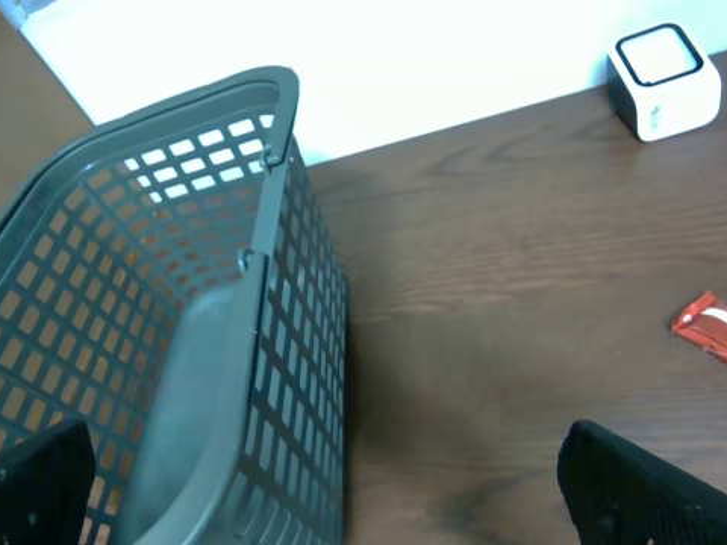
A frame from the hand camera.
How far from the camera would you say the basket at column 182, row 303 is? (in mm) Digits only.
650
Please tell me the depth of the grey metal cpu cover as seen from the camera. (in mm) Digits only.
no grey metal cpu cover in view
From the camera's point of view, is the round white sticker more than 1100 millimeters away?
no round white sticker in this image
Depth of the point at column 547, row 123 minus depth of the point at column 62, row 194? (in mm) Digits only.
217
Give me the depth of the scanner. (in mm) Digits only.
588
Estimate the real-world distance between the point at column 2, row 34 and the point at column 302, row 388. (in mm) Digits only.
677
